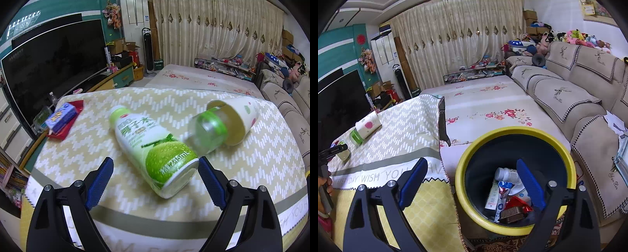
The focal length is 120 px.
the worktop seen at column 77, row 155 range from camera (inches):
6.5
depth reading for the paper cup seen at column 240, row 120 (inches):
4.7
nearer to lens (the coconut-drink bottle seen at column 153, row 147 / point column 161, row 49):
coconut-drink bottle seen at column 153, row 147
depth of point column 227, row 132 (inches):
5.0
